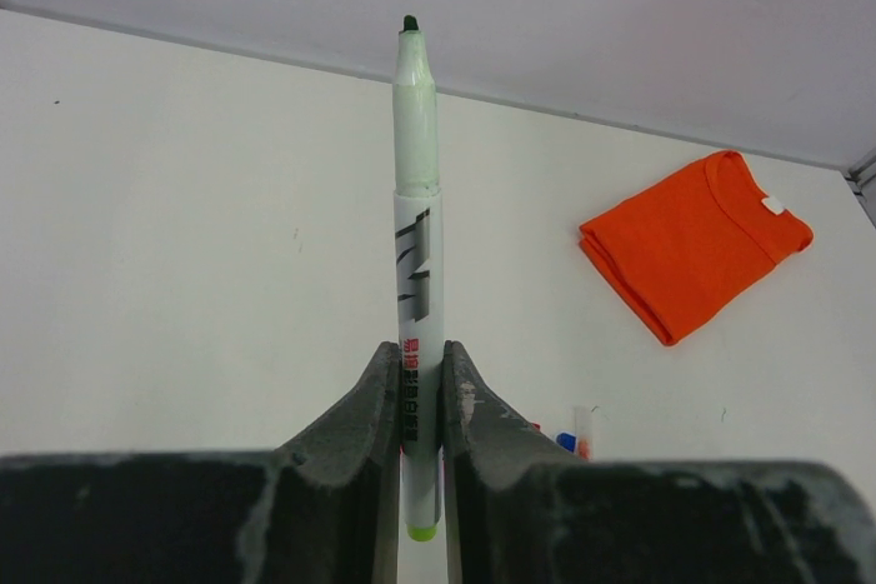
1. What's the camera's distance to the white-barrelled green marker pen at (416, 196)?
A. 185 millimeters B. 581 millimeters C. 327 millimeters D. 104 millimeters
D
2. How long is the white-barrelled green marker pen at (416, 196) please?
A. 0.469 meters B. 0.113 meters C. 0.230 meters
B
